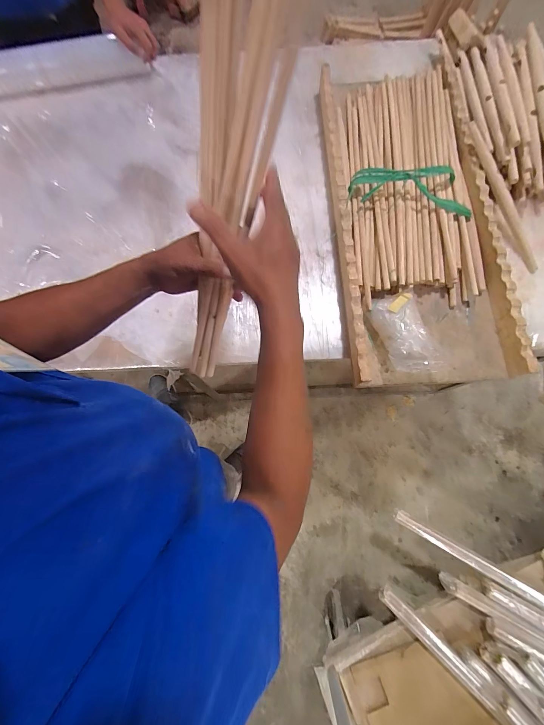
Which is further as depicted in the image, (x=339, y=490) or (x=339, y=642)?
(x=339, y=490)

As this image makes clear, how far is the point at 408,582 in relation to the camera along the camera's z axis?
122.5cm

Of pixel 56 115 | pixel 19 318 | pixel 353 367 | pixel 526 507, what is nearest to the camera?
pixel 19 318

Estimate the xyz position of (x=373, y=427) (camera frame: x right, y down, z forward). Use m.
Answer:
(0.461, 0.295, 1.390)

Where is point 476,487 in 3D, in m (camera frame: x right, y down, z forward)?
(0.897, 0.548, 1.335)

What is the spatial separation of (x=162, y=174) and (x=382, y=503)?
145.4 cm

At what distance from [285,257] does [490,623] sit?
1.288 meters

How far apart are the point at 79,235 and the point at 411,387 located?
1.363 metres

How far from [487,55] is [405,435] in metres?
1.292

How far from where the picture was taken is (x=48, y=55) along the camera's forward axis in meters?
0.854

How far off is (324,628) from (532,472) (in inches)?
42.99

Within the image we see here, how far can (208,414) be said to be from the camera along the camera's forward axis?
55.46 inches

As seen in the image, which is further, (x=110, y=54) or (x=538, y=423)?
(x=538, y=423)

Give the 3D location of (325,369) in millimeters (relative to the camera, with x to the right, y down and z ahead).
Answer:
(245, 32, 1398)

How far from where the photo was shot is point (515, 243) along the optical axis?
733 millimetres

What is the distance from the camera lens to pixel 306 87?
950mm

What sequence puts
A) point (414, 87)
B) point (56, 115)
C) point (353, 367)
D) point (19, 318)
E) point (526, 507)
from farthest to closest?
1. point (526, 507)
2. point (56, 115)
3. point (414, 87)
4. point (353, 367)
5. point (19, 318)

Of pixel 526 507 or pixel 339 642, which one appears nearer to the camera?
pixel 339 642

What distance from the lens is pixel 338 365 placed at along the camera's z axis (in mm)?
1380

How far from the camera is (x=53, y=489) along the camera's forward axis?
0.184 meters

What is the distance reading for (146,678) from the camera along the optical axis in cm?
14.4

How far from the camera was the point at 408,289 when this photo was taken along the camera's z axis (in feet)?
2.208

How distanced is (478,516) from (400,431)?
46.0 cm
